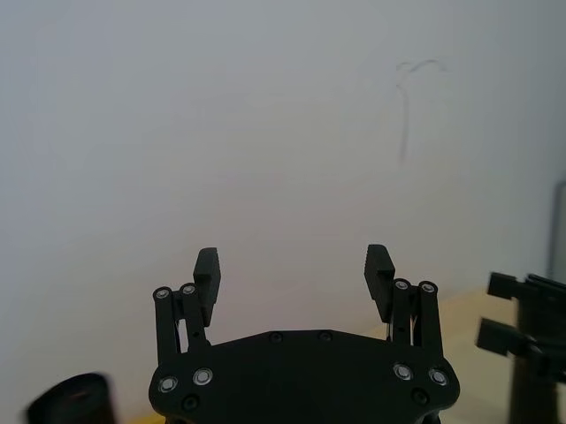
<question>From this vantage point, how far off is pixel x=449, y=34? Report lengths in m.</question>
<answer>0.498</answer>
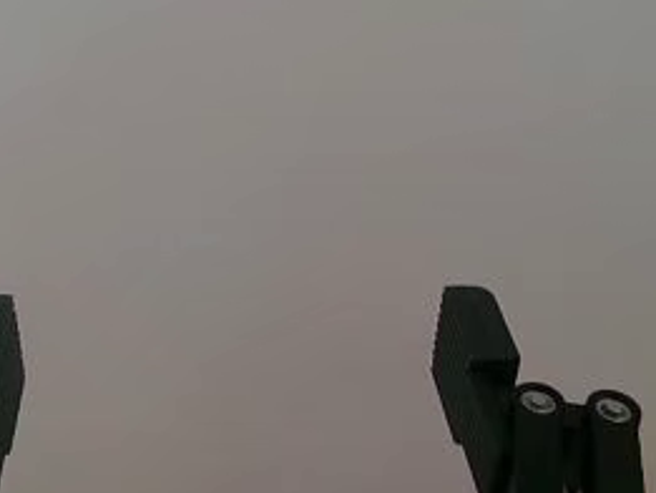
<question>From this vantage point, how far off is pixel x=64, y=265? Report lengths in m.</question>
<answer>0.412</answer>
